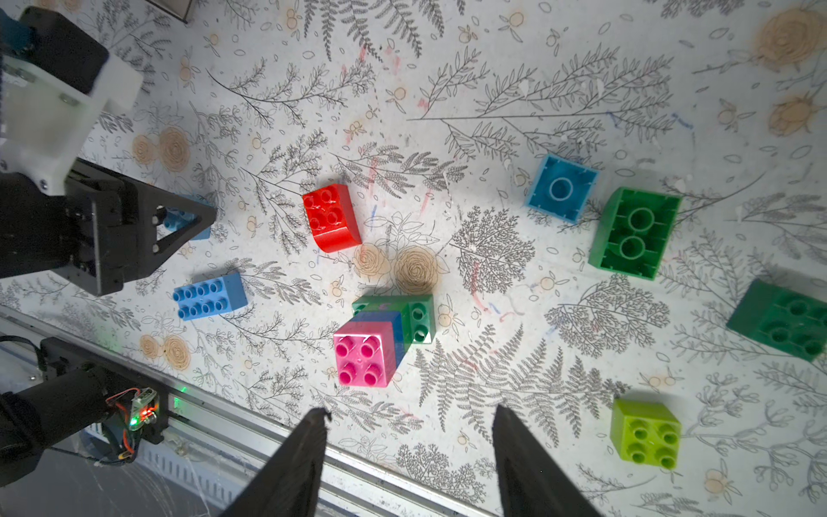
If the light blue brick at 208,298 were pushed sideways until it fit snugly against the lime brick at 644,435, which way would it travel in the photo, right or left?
right
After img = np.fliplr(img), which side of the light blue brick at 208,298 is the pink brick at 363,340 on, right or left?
left
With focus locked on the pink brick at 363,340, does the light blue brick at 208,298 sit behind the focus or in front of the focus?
behind the focus
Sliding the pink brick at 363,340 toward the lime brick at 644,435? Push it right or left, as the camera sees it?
right
